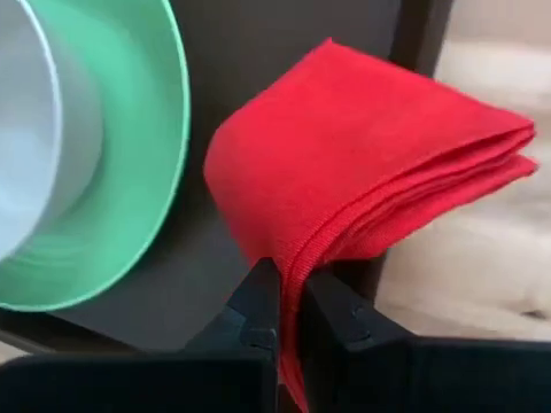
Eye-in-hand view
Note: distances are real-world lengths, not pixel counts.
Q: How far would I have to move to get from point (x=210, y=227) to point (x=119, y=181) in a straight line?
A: around 68 mm
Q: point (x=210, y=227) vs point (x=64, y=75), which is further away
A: point (x=210, y=227)
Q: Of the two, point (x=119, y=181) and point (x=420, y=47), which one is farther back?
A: point (x=119, y=181)
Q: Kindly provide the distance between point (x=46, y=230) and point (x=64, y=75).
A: around 124 mm
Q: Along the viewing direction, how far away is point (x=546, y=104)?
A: around 197 mm
